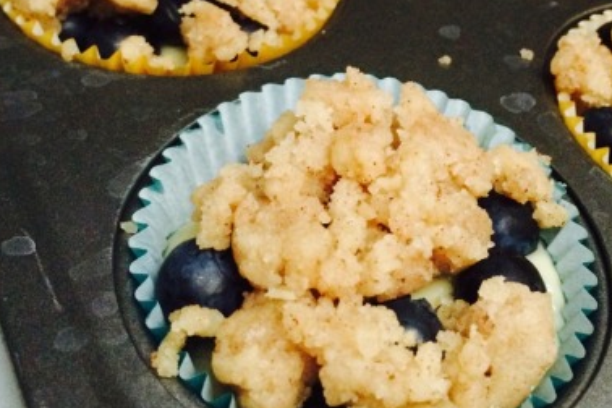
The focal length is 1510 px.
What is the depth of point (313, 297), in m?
0.235
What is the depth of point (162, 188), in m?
0.257
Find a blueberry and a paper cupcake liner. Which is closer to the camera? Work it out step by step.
Blueberry: pixel (496, 269), depth ≈ 24.7 cm
Paper cupcake liner: pixel (232, 146), depth ≈ 27.1 cm
Depths: 24.7 < 27.1
Answer: blueberry
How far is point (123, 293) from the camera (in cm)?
23.8
